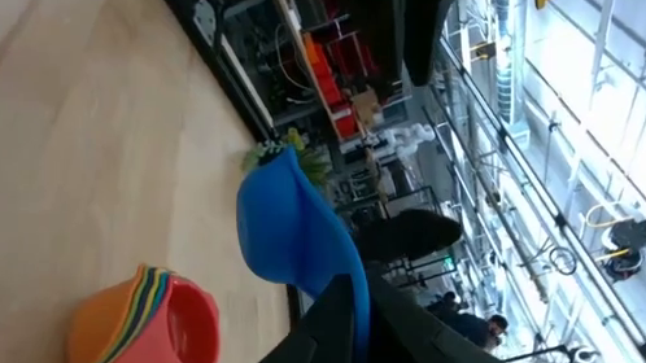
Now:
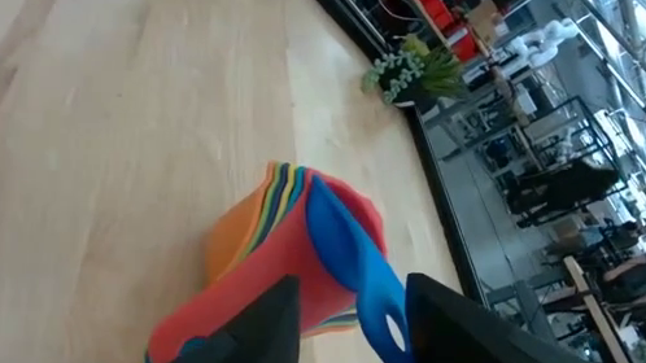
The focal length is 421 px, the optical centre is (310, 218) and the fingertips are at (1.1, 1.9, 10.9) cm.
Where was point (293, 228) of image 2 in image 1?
[156, 332]
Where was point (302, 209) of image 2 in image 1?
[165, 313]
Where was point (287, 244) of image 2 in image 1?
[150, 348]
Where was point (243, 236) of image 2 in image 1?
[112, 331]
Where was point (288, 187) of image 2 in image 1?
[154, 288]
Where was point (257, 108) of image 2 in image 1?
[144, 187]
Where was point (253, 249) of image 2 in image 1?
[118, 348]
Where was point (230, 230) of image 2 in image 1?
[101, 314]
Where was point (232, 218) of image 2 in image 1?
[104, 302]
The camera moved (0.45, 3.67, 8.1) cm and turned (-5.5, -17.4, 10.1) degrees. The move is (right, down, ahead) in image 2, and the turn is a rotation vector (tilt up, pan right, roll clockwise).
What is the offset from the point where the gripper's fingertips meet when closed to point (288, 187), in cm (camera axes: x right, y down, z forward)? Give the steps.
Match in image 1: (154, 288)
Lens distortion: small
With the camera's turn undone = (154, 288) rotated by (5.5, 17.4, -10.1) degrees = (299, 258)
Disparity in y = 258 − 187 = 71 px
Pixels from centre = 258 − 218 = 40 px
Depth = (focal length × move down − pixels from centre × move ahead) ÷ disparity = (421 × 3.67 − 40 × 8.1) ÷ 71 = (1545.07 − 324) ÷ 71 = 1221.07 ÷ 71 = 17.2 cm
Right of the camera = (x − centre x) × depth ÷ focal length = (288 − 310) × 17.2 ÷ 421 = -0.9 cm
Down from the camera = (y − centre y) × depth ÷ focal length = (187 − 218) × 17.2 ÷ 421 = -1.3 cm
From the fingertips = (right, down, depth) − fingertips = (-0.9, -1.3, 17.2) − (1.1, 1.9, 10.9) = (-2.0, -3.2, 6.3) cm
If I closed now, would that point be between the fingertips? no
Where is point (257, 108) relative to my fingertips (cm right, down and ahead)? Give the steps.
Match in image 1: (144, 187)
Lens distortion: small
With the camera's turn undone = (144, 187) rotated by (5.5, 17.4, -10.1) degrees = (272, 167)
Disparity in y = 167 − 108 = 59 px
Pixels from centre = 167 − 218 = -51 px
Depth = (focal length × move down − pixels from centre × move ahead) ÷ disparity = (421 × 3.67 − (-51) × 8.1) ÷ 59 = (1545.07 − (-413.1)) ÷ 59 = 1958.17 ÷ 59 = 33.2 cm
Right of the camera = (x − centre x) × depth ÷ focal length = (257 − 310) × 33.2 ÷ 421 = -4.2 cm
Down from the camera = (y − centre y) × depth ÷ focal length = (108 − 218) × 33.2 ÷ 421 = -8.7 cm
From the fingertips = (right, down, depth) − fingertips = (-4.2, -8.7, 33.2) − (1.1, 1.9, 10.9) = (-5.3, -10.6, 22.3) cm
If I closed now, would that point be between the fingertips? no
